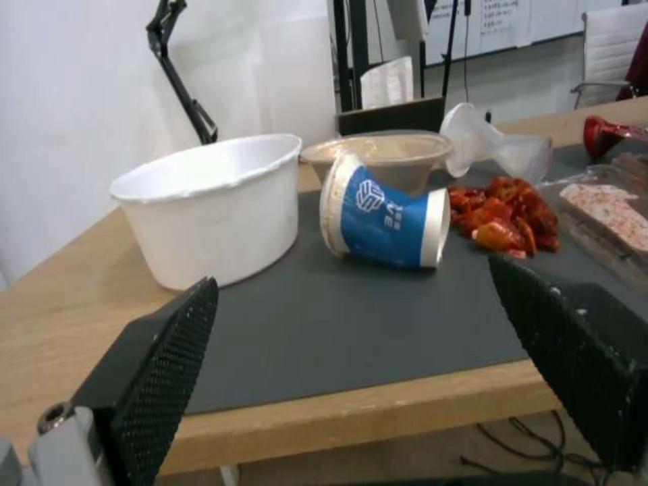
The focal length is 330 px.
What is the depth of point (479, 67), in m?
2.78
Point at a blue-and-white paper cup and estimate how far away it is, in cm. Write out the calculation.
Location: (370, 221)
Edge pixels: (320, 197), (448, 231)
Span in pixels = sqrt((448 - 320)^2 + (231 - 197)^2) = 132 px
True span: about 13.0 cm
Depth = focal length * true span / span in pixels = 330 * 13.0 / 132 = 32.5 cm
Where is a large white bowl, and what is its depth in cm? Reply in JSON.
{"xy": [210, 210], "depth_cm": 32.0}
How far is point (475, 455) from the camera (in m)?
1.02
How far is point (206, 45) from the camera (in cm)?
75.2
